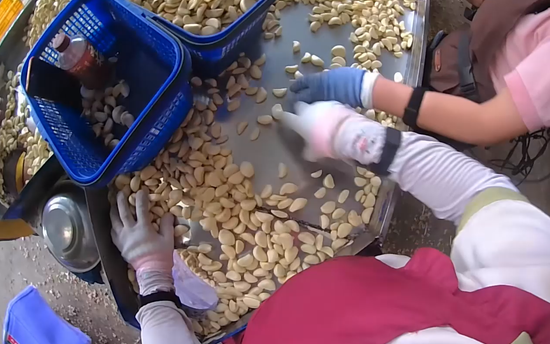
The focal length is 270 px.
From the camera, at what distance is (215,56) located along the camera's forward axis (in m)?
0.415

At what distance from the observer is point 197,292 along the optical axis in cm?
120.5

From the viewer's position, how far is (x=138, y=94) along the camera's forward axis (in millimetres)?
463

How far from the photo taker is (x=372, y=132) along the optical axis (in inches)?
13.06

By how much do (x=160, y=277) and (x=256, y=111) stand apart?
0.353 m

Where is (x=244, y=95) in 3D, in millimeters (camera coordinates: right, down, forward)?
(-60, -149, 504)

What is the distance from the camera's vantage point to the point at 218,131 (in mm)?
485

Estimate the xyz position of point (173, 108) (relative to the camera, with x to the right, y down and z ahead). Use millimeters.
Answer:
(-153, -93, 370)

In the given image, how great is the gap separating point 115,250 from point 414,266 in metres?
0.500

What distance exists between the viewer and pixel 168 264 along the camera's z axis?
434mm

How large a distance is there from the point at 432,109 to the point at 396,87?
0.068 meters

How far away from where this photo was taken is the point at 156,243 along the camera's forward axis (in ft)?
1.420

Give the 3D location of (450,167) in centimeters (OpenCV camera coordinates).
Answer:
(22.2, -0.5, 28.6)

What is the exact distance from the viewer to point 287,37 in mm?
545

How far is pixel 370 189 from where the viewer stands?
0.502m

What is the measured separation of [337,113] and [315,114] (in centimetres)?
4.0

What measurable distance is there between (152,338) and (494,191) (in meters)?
0.514

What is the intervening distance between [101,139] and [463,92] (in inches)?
28.01
